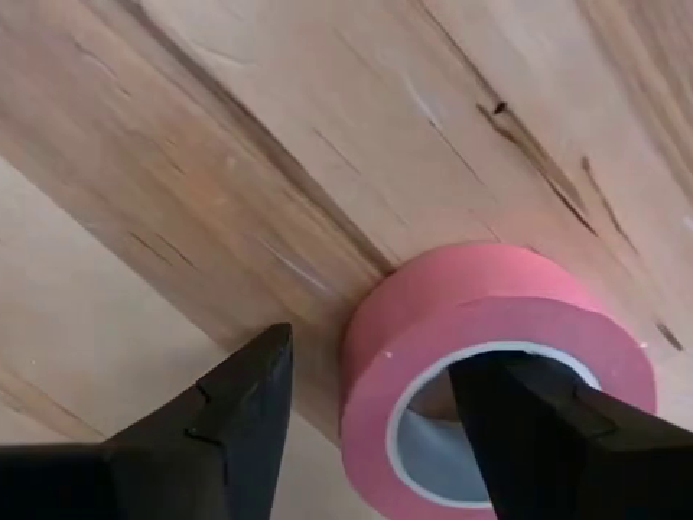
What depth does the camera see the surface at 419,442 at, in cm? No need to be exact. around 11 centimetres
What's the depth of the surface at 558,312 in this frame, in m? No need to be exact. around 0.08 metres
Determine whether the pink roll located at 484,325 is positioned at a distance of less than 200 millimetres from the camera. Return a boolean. true
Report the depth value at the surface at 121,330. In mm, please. around 117 millimetres
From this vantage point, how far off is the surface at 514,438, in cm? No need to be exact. around 8 centimetres
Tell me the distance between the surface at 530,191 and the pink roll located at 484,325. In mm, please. around 37 millimetres
